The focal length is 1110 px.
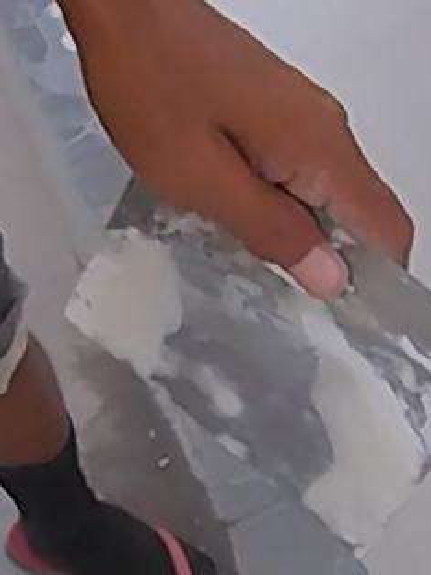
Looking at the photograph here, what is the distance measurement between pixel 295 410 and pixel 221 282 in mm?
51

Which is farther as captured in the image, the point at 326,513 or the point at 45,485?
the point at 45,485

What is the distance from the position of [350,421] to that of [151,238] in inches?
3.75

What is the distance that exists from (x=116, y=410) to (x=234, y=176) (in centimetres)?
85.5

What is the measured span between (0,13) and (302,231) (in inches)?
51.06

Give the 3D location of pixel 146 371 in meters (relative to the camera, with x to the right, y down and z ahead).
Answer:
(-0.025, 0.031, 0.404)

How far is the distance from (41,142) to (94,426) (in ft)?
1.410

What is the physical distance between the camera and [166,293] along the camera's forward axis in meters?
0.397

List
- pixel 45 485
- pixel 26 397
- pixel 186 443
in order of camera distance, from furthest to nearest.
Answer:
1. pixel 186 443
2. pixel 45 485
3. pixel 26 397

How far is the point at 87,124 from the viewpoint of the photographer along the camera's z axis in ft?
4.624

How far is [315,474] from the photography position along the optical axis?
383 mm

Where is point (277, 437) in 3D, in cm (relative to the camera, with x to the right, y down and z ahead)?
(2.2, 5.3, 38.8)

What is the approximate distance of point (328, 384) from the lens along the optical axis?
373 millimetres

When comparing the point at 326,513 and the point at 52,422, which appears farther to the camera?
the point at 52,422

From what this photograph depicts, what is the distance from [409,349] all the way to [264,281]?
5.5cm

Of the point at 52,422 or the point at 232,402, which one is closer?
the point at 232,402

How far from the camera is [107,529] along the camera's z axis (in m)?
1.032

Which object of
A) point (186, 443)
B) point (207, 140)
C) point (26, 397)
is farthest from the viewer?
point (186, 443)

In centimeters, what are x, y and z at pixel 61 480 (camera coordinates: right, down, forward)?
(-14.3, 17.9, 103.5)

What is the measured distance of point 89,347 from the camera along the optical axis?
122.2 centimetres

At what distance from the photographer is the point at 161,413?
3.844 feet

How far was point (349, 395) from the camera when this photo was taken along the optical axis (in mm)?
370

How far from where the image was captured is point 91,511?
1.041 m
